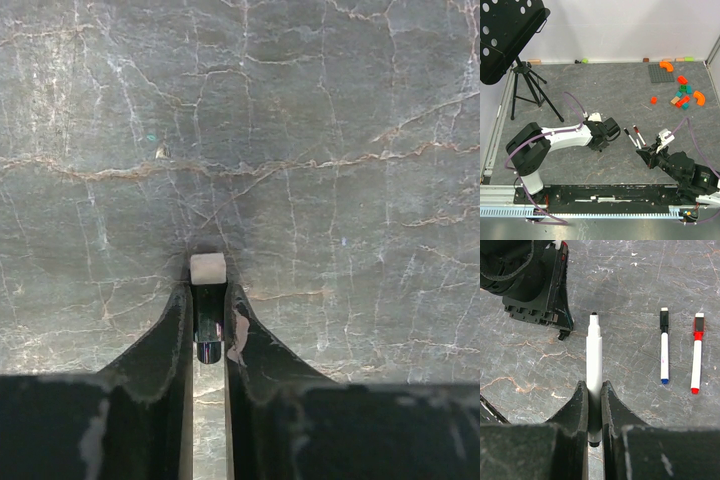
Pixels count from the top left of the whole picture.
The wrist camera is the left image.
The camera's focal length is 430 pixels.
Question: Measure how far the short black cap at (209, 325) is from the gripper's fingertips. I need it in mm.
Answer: Estimated at 44 mm.

